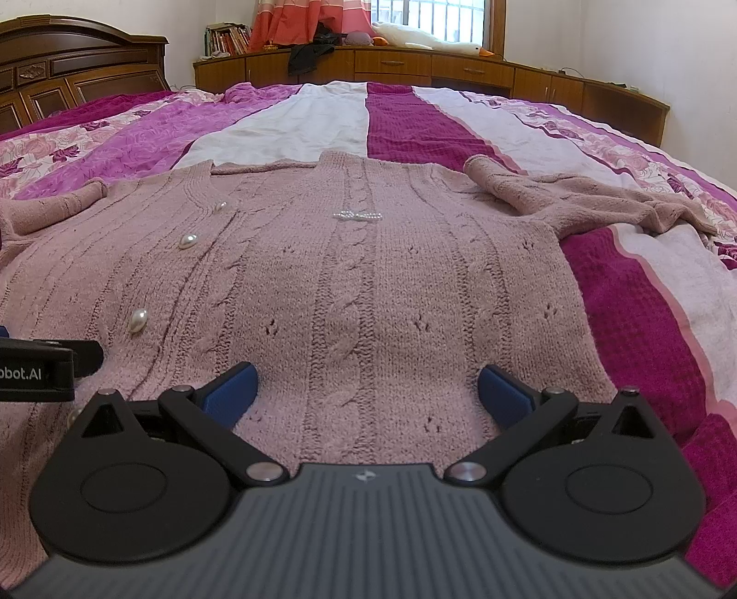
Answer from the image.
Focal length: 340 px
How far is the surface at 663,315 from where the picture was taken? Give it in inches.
5.2 in.
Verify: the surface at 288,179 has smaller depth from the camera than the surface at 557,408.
No.
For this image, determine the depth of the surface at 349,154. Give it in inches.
14.6 in.
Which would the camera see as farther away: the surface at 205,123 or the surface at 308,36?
The surface at 308,36.
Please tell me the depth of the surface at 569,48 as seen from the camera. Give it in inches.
79.5 in.
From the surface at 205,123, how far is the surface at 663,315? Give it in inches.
33.5 in.
